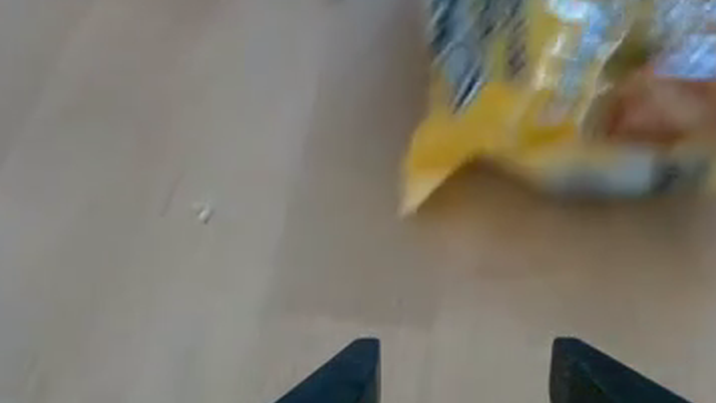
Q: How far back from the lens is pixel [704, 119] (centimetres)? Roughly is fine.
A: 15 centimetres
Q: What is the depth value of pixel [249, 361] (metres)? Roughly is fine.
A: 0.17 metres
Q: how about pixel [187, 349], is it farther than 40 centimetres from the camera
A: no
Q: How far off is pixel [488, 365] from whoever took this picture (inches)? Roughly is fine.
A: 6 inches
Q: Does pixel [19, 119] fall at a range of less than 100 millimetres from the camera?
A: no
